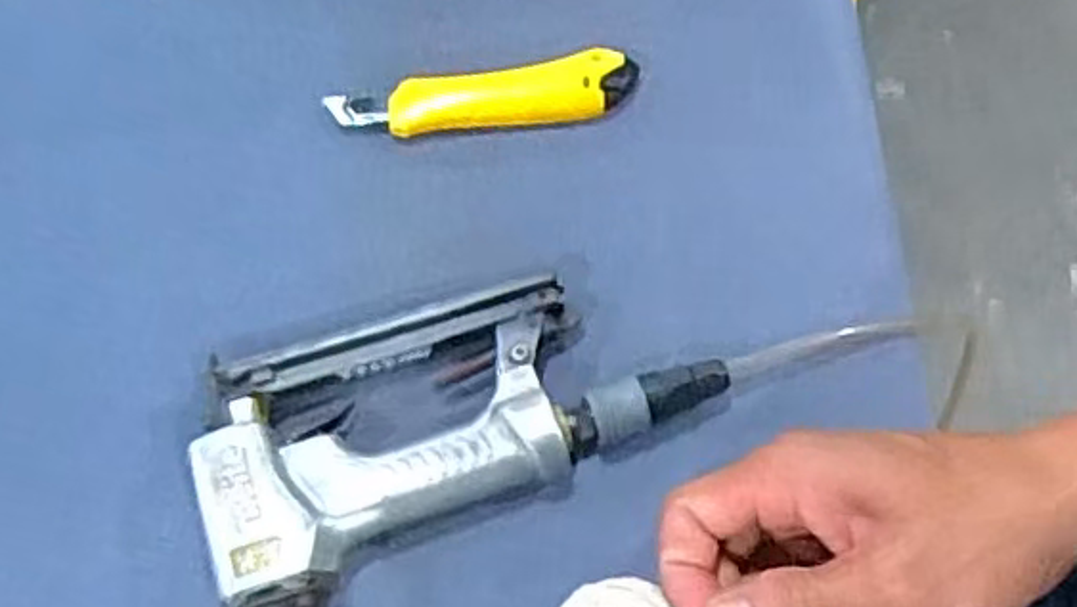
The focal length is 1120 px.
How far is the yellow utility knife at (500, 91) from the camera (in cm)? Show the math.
Edge pixels: (337, 125), (640, 74)
Physical size across the line of sight ≈ 17.0 cm
Size in pixels = sqrt((640 - 337)^2 + (125 - 74)^2) = 307 px
Depth = focal length * physical size / size in pixels = 1120 * 17.0 / 307 = 62.0 cm
